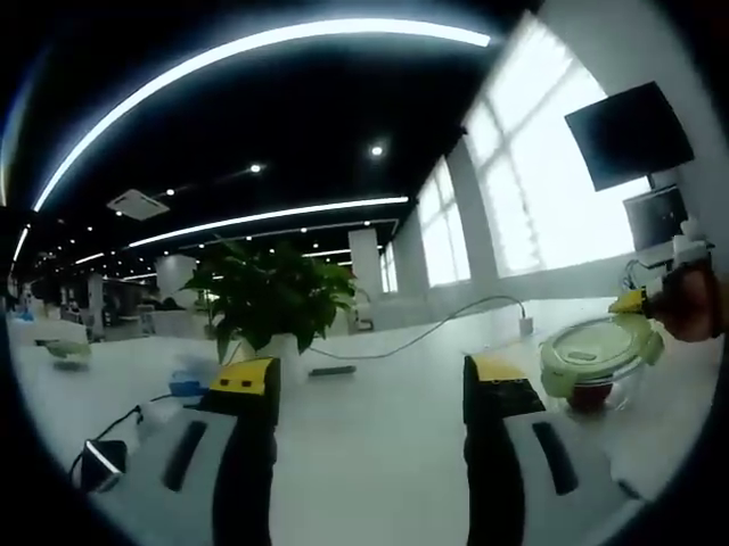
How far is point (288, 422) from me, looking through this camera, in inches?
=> 11.5
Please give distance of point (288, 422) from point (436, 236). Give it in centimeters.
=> 382.9
